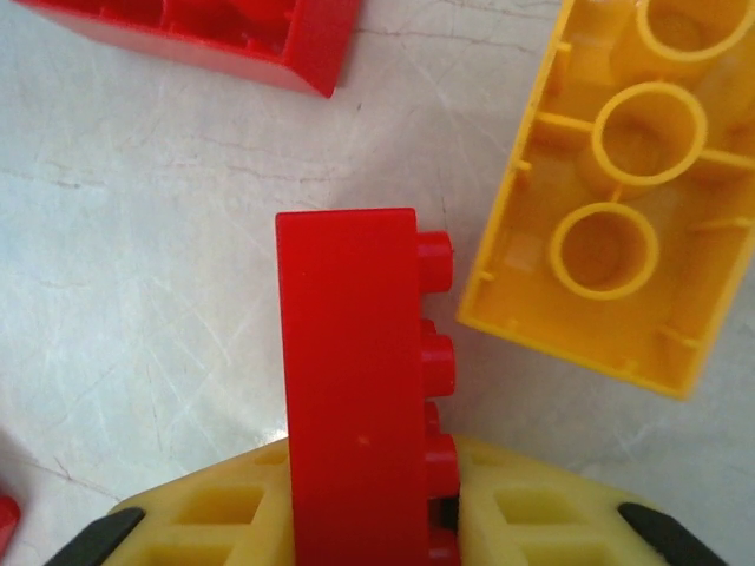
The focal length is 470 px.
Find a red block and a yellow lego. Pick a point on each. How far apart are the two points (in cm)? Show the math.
Red block: pixel (373, 456), depth ≈ 6.6 cm
Yellow lego: pixel (617, 244), depth ≈ 7.6 cm
Offset across the image ≈ 5.1 cm
Depth offset = 7.6 - 6.6 = 1.0 cm
Distance = √(offset across the image² + depth offset²) = √(5.1² + 1.0²) = 5.2 cm
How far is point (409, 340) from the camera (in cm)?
6.5
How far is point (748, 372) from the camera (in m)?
0.077
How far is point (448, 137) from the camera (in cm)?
8.9
